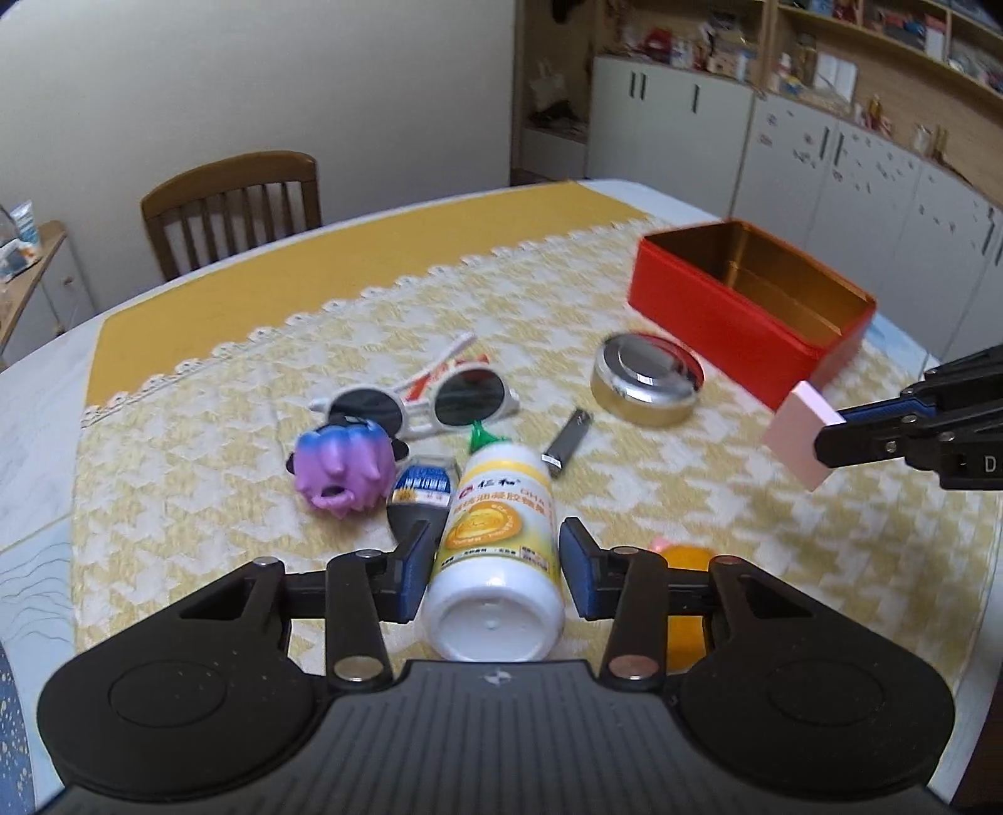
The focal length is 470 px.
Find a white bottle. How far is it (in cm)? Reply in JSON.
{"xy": [493, 604], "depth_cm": 10.8}
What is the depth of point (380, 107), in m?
1.001
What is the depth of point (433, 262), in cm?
43.8
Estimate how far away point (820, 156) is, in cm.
139.1
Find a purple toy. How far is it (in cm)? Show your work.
Pixel: (343, 465)
Edges: (322, 426), (367, 508)
Apparent span = √((367 - 322)² + (508 - 426)²) = 94 px
Physical span ≈ 4.5 cm
Distance = focal length · physical span / apparent span = 470 · 4.5 / 94 = 22.5 cm
